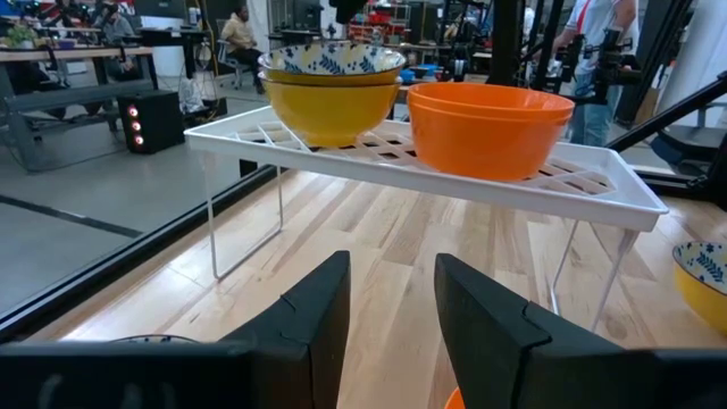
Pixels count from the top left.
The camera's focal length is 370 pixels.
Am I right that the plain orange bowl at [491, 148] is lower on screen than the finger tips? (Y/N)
N
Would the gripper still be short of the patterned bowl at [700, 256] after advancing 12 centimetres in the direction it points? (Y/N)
Y
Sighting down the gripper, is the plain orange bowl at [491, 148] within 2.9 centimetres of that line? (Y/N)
N
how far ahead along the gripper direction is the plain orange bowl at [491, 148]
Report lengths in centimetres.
14.4 centimetres
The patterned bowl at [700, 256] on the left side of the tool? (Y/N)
N
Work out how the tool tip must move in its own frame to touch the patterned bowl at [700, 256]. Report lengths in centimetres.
34.0 centimetres to the right, 12.3 centimetres down, 24.8 centimetres forward
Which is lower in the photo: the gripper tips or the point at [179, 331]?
the point at [179, 331]
